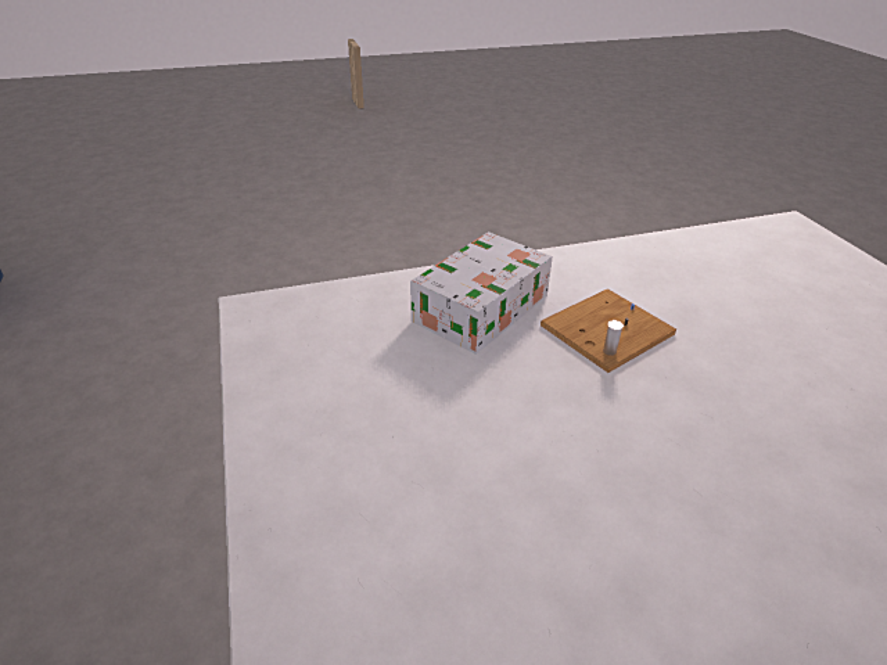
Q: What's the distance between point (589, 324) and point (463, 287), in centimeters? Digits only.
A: 19
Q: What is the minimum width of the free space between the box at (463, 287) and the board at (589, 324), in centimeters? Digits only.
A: 3
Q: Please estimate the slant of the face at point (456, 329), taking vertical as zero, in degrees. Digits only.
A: 0
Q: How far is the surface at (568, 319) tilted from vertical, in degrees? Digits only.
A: 90
